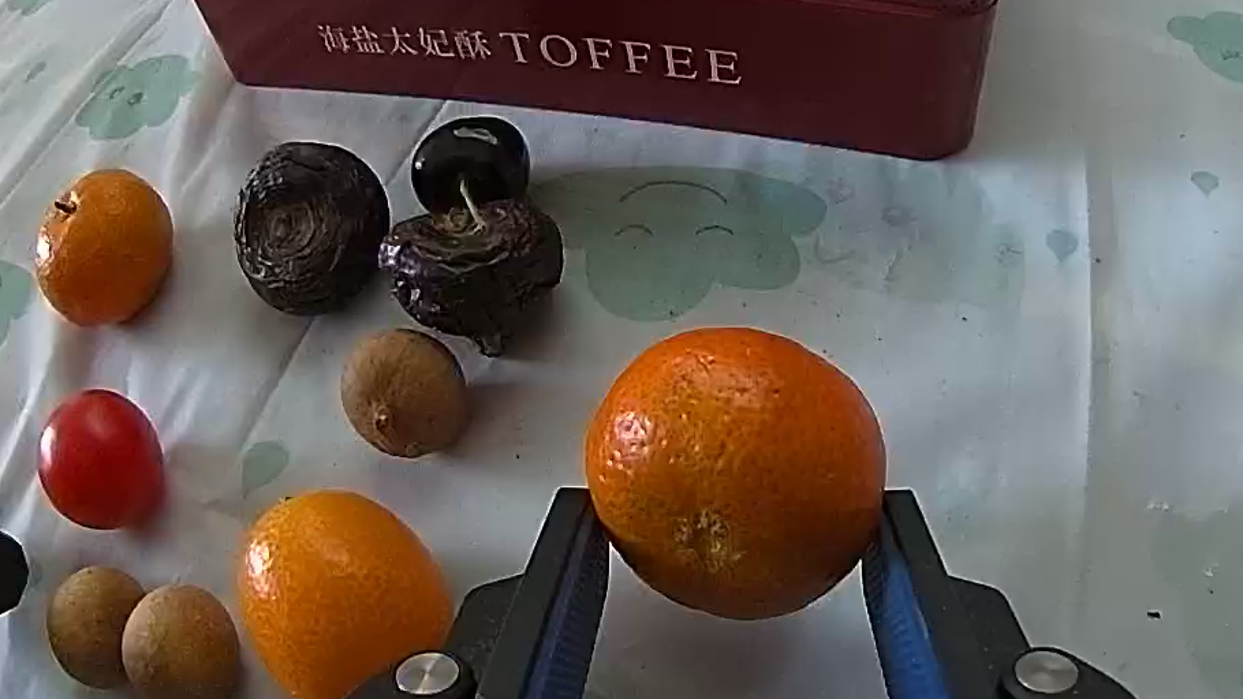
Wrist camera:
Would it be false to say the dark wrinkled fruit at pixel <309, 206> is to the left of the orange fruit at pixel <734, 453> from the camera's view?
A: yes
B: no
B
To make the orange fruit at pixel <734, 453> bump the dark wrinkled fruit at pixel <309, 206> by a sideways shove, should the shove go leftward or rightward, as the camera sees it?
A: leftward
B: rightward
A
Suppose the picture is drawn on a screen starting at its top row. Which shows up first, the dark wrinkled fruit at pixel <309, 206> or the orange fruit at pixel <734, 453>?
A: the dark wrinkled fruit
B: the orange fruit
A
